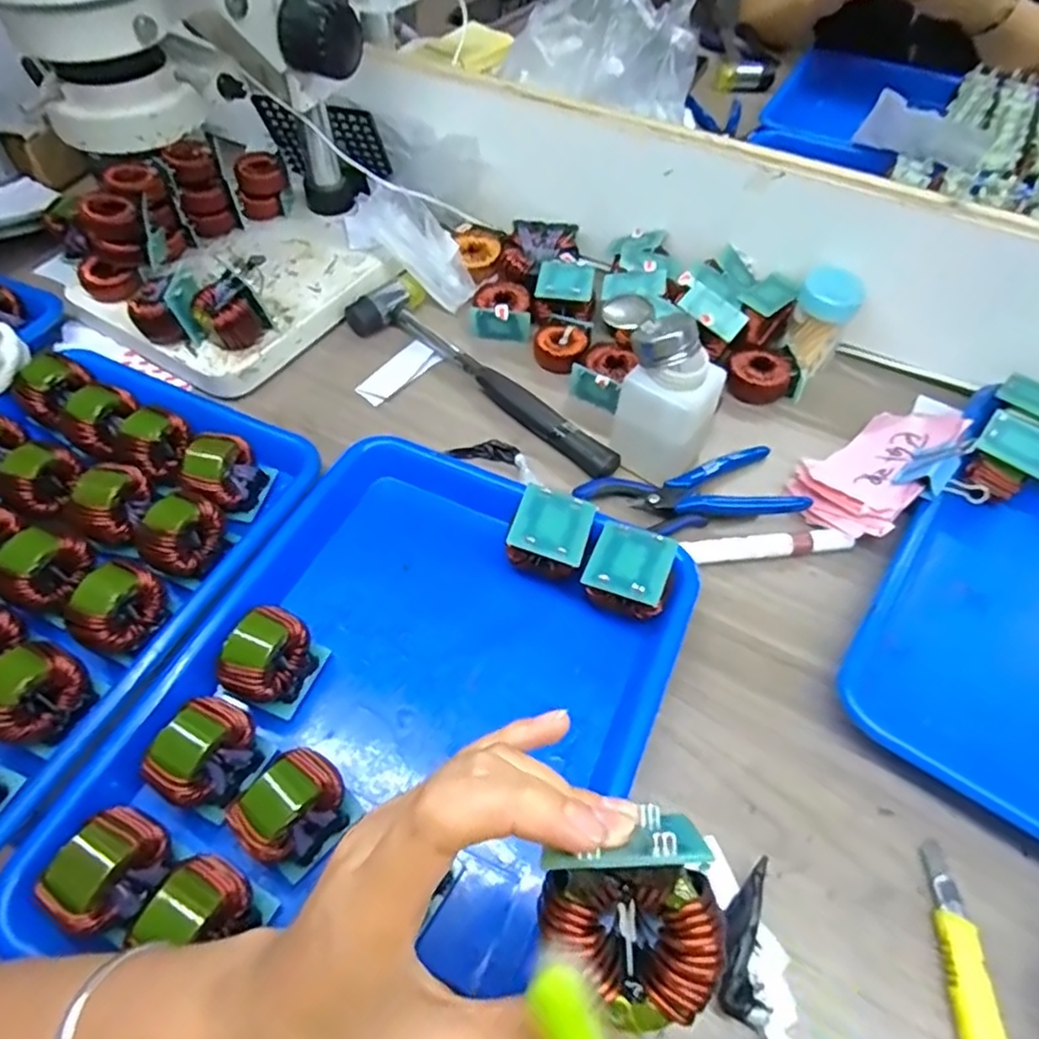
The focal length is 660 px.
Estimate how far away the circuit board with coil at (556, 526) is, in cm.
40.7
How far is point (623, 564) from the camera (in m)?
0.372
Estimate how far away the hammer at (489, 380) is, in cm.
52.4
